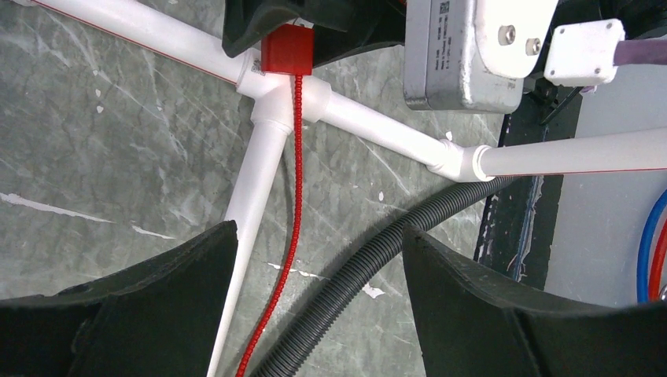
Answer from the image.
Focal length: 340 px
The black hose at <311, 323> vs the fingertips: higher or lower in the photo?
lower
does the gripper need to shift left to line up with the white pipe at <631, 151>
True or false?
false
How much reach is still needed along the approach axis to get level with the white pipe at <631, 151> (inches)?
about 2.7 in
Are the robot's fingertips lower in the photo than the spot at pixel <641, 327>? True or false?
false
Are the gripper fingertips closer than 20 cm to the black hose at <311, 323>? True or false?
true
